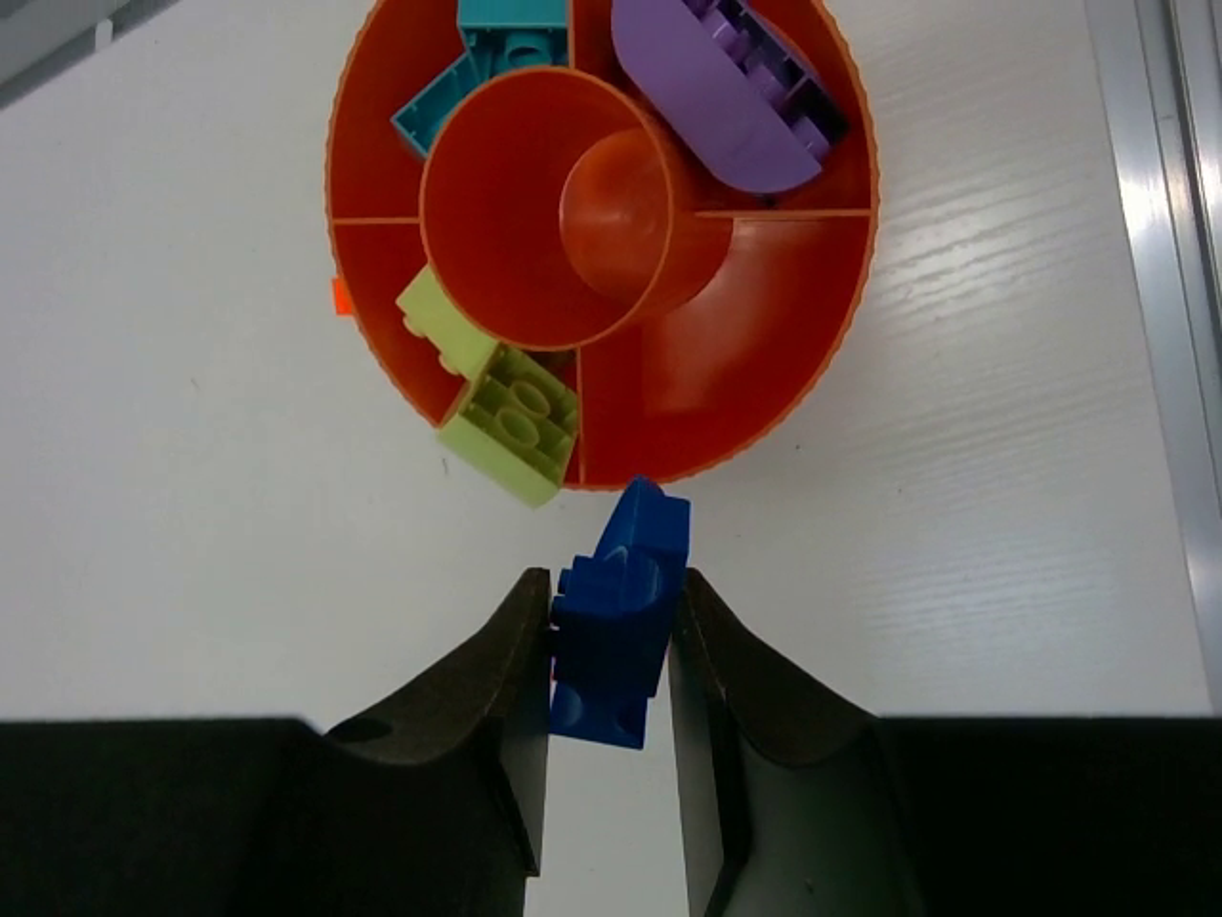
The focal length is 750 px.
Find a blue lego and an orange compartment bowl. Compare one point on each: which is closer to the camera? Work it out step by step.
Blue lego: at (613, 610), depth ≈ 12.4 cm
Orange compartment bowl: at (566, 220), depth ≈ 25.8 cm
Depths: 12.4 < 25.8
Closer to the camera: blue lego
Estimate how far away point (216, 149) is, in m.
0.317
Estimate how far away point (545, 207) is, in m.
0.245
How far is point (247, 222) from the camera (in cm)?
32.3
